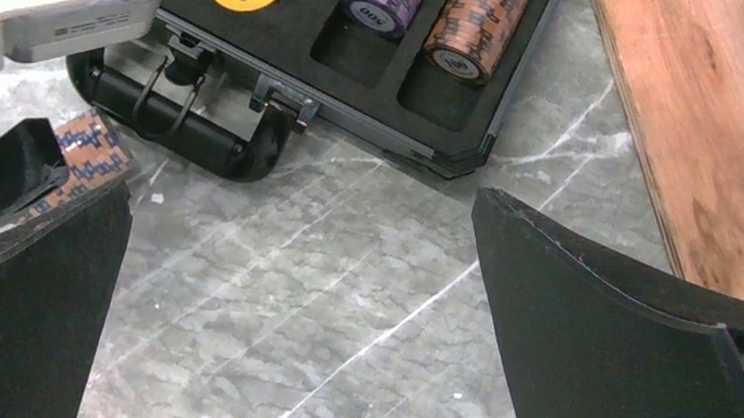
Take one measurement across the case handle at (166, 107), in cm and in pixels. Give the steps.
Real span ≈ 13.3 cm
Endpoints: (68, 67), (279, 154)
Apparent span = √((279 − 68)² + (154 − 67)²) = 228 px
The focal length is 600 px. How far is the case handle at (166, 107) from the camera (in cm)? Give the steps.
Distance from the camera = focal length × real span / apparent span = 600 × 13.3 / 228 = 35.0 cm
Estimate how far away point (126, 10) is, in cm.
15.6
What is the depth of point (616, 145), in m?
0.367
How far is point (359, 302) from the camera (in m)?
0.337
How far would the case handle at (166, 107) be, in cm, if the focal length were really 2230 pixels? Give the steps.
Distance from the camera = focal length × real span / apparent span = 2230 × 13.3 / 228 = 130.1 cm
